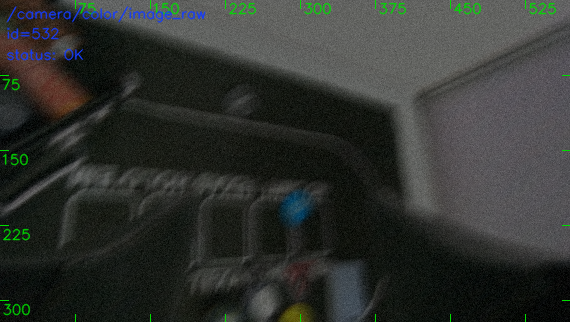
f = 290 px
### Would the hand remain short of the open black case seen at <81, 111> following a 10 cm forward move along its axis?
Yes.

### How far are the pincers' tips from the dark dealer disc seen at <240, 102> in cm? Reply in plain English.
37.1 cm, roughly.

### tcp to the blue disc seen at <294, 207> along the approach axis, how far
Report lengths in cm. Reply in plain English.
17.2 cm forward.

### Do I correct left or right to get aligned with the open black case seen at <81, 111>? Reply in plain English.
Pretty sure it's left.

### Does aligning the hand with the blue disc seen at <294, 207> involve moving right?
Yes.

